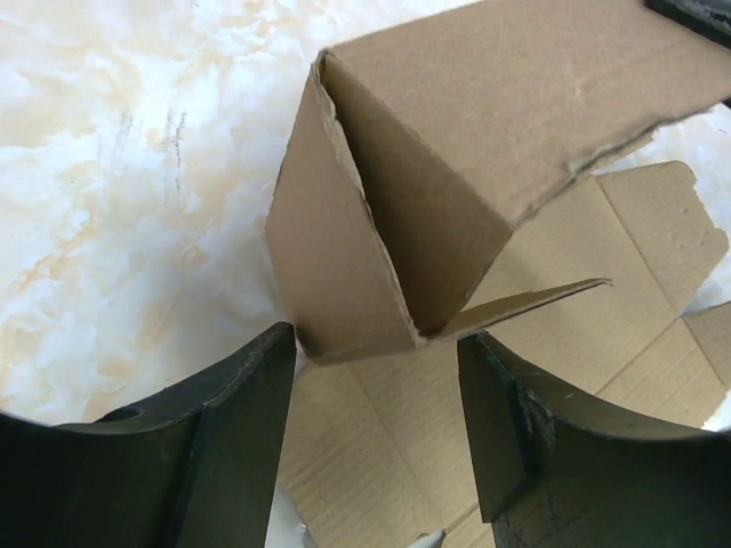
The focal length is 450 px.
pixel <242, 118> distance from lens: 18 centimetres
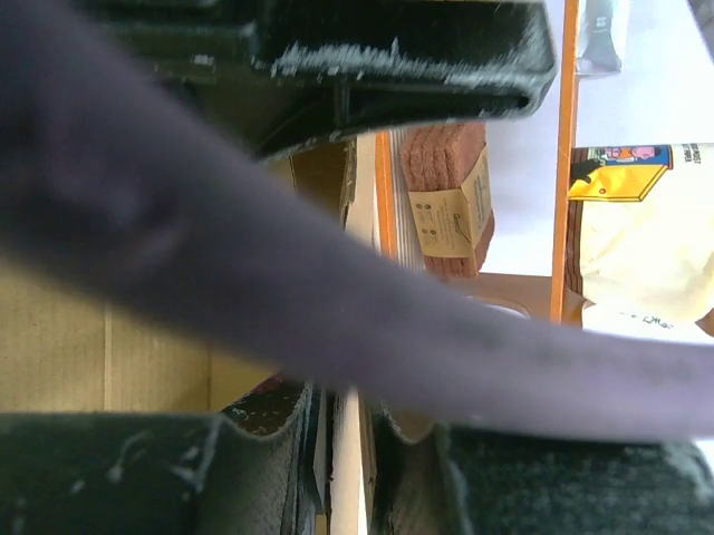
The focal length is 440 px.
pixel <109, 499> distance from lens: 3 centimetres
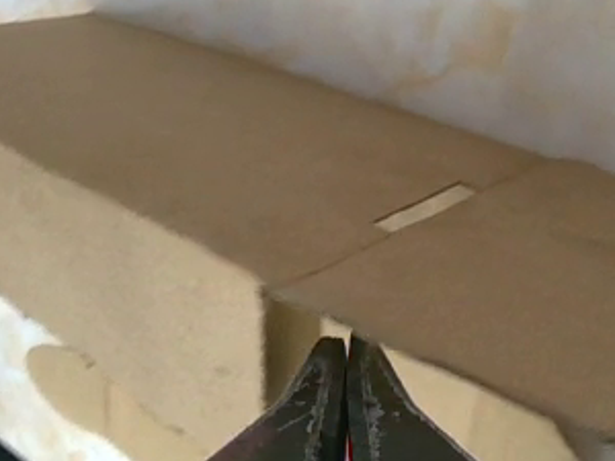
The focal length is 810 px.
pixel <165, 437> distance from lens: 34 centimetres
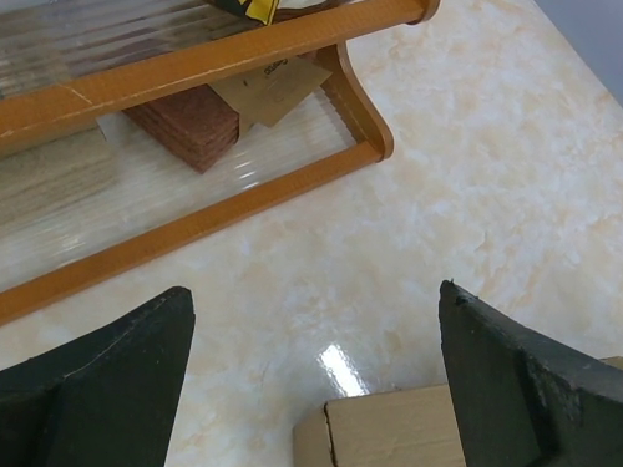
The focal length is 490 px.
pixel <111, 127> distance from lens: 40 centimetres
